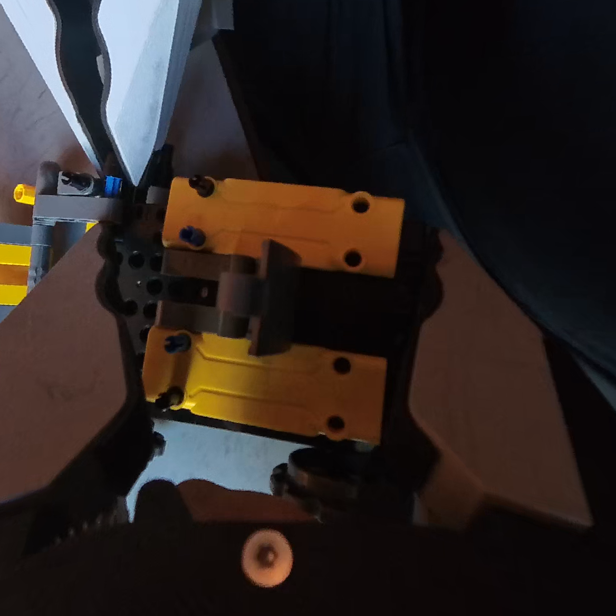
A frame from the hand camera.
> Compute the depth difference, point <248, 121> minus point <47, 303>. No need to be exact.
Point <248, 121> sits 7 cm further back.
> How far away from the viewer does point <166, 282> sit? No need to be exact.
The camera is 13 cm from point <166, 282>.
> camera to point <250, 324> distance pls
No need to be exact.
I'd estimate 11 cm.
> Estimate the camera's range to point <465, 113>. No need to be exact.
Around 19 cm.
